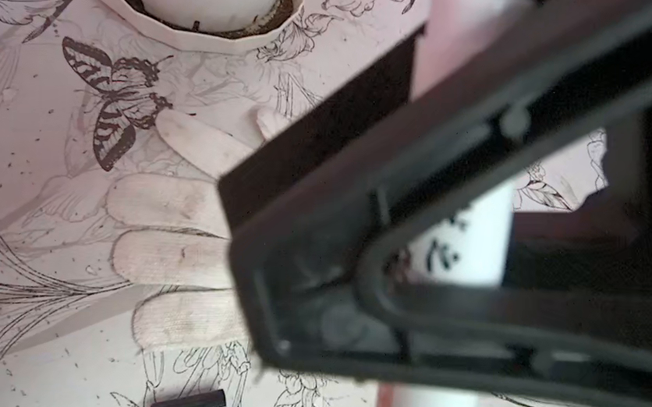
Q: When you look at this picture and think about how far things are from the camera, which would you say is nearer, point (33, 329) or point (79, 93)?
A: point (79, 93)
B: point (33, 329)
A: B
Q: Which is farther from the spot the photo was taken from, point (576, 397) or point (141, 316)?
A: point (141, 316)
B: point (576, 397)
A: A
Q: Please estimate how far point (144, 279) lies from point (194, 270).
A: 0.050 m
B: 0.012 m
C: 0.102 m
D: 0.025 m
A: D
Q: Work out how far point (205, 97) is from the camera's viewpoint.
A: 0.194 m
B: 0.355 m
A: B
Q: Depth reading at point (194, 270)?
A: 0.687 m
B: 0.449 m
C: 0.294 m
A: C
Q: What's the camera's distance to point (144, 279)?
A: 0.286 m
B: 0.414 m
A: A
